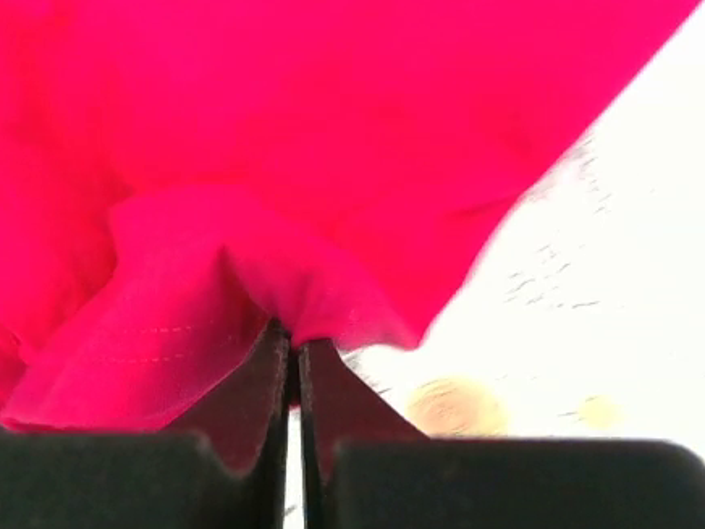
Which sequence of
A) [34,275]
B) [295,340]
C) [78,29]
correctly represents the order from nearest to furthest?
1. [295,340]
2. [34,275]
3. [78,29]

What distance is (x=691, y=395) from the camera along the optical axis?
0.23m

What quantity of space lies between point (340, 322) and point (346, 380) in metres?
0.04

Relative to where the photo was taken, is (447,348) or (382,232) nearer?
(382,232)

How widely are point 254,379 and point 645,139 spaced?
0.17m

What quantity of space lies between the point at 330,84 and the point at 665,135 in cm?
11.3

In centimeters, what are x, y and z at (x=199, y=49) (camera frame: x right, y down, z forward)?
(-5.7, -8.0, 22.9)

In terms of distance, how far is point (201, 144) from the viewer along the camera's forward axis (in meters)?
0.23

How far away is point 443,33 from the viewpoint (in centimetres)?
21.5

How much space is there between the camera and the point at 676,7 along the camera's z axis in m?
0.20

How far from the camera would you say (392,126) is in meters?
0.23

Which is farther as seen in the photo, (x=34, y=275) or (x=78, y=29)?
(x=78, y=29)

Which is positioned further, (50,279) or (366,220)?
(366,220)

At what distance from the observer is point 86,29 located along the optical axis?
0.22 m

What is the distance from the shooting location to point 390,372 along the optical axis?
26.1 cm

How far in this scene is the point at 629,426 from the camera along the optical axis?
242mm

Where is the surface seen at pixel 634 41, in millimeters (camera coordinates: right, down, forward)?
(89, -71, 204)

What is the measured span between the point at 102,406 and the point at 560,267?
0.16 meters

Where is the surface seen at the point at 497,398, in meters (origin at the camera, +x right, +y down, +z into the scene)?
(0.055, 0.052, 0.252)

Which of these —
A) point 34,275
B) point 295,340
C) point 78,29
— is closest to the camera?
point 295,340

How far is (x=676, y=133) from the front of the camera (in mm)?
212

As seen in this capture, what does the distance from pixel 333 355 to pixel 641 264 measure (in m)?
0.15
